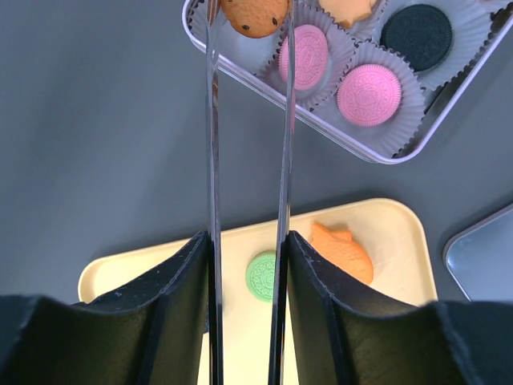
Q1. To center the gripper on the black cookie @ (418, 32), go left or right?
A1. Right, judging by the image.

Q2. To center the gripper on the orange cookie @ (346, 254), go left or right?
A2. Right, judging by the image.

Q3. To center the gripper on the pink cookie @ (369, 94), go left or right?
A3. Right, judging by the image.

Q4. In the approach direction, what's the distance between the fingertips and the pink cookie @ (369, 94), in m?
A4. Approximately 0.120 meters.

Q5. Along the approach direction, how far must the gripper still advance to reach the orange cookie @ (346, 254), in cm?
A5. Looks like 4.3 centimeters.

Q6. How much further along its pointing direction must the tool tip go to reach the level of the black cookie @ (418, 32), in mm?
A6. About 150 millimeters, forward only.

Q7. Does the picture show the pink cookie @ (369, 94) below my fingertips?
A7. No.

